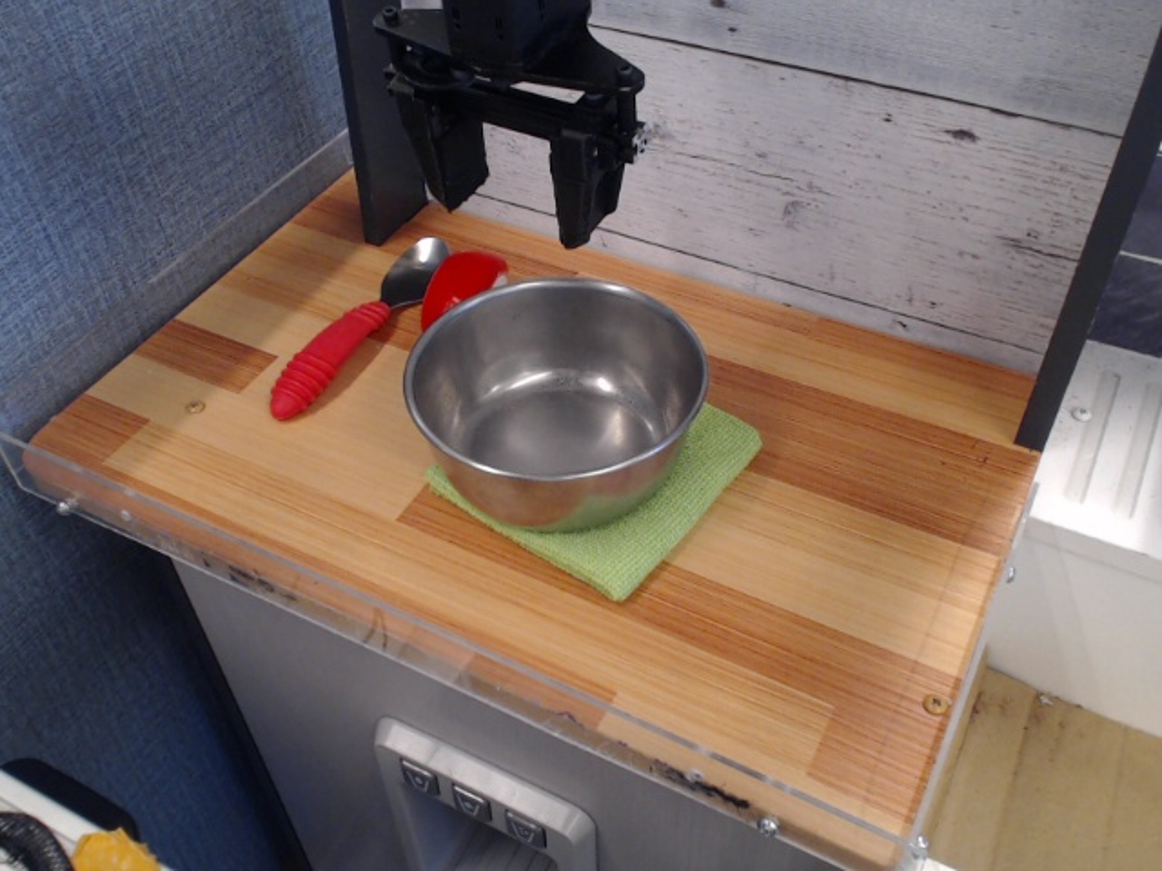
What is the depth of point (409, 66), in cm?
38.0
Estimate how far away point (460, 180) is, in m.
0.41
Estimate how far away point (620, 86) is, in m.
0.34
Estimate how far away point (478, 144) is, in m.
0.41
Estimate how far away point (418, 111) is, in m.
0.38
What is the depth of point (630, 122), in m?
0.35
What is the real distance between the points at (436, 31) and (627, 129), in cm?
7.5
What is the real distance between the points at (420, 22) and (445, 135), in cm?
3.9
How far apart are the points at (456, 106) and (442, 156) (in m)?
0.02
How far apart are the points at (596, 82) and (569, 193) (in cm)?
4.1
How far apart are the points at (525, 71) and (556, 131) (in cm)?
2.1
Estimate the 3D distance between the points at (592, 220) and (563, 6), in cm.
7.0
